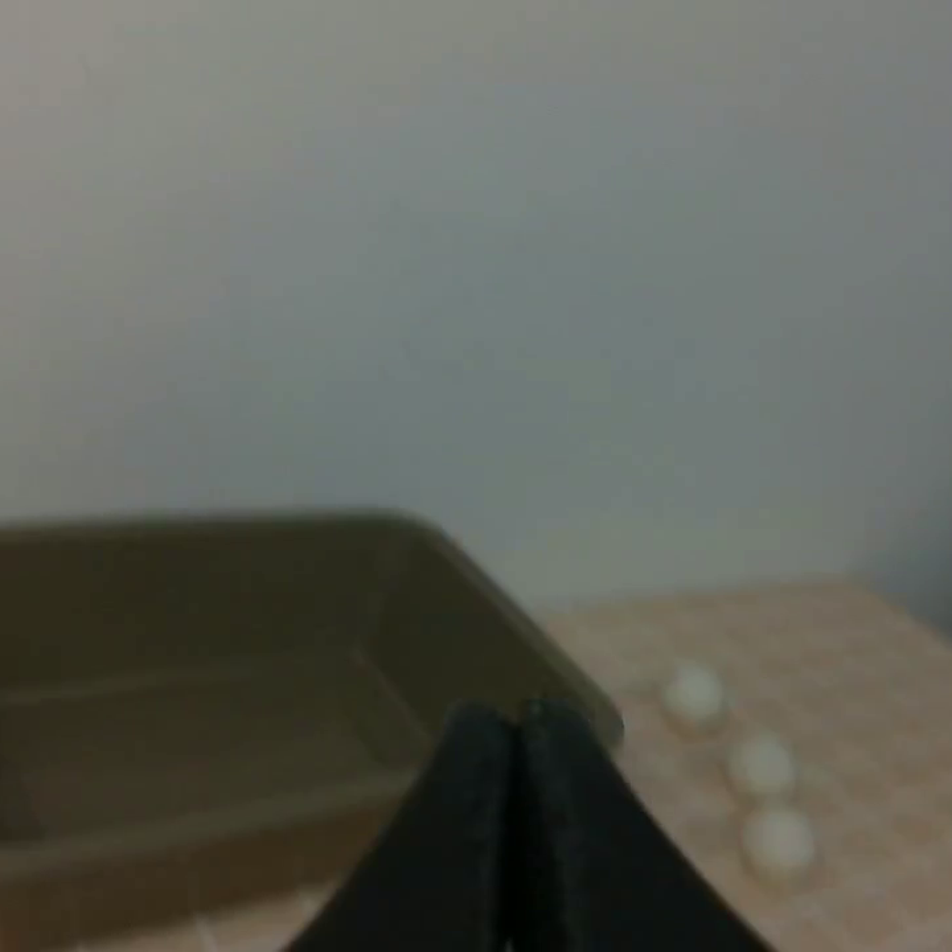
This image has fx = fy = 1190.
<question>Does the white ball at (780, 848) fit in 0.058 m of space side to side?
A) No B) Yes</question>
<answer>B</answer>
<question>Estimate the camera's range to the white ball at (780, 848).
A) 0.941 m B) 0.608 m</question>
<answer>B</answer>
